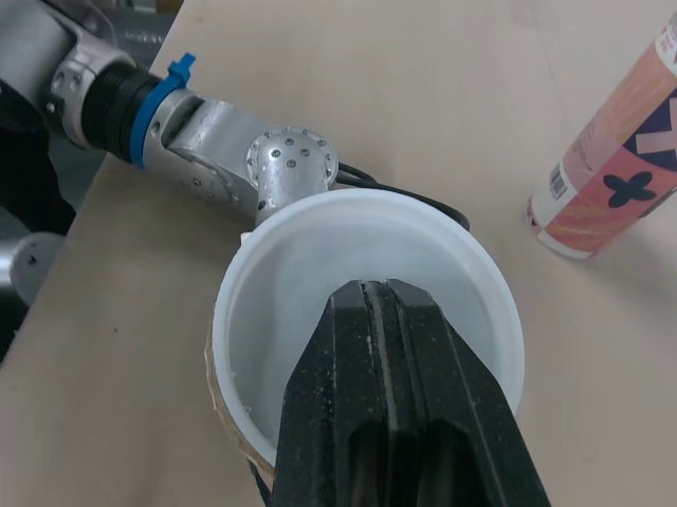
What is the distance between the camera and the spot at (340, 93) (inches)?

Looks like 14.1 inches.

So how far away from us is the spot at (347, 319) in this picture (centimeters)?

I'd say 7.1 centimeters.

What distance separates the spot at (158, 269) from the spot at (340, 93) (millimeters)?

roughly 215 millimeters

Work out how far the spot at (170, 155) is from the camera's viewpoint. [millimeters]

The depth is 240 millimeters.

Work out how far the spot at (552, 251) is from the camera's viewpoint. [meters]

0.298 meters.

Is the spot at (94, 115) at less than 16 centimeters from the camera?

No

